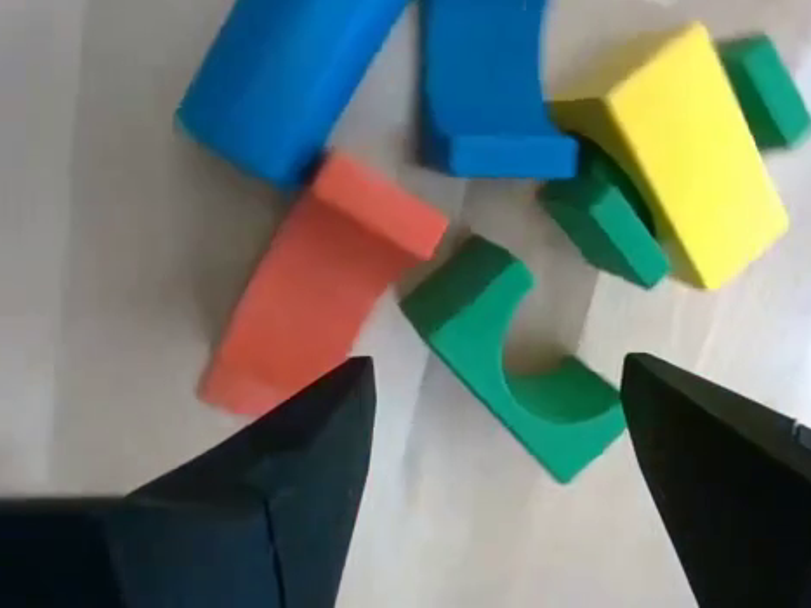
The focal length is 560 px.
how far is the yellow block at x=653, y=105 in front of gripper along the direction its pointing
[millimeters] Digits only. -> 40
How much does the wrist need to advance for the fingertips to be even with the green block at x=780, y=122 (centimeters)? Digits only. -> 5.3
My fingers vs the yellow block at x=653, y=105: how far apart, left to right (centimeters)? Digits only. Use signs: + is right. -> 3.9
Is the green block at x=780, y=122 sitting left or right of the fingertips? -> right
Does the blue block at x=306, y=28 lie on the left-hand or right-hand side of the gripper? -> left
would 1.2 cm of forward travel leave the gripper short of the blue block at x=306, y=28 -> Yep
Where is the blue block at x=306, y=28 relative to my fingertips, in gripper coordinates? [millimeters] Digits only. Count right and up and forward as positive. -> [-36, 66, 24]
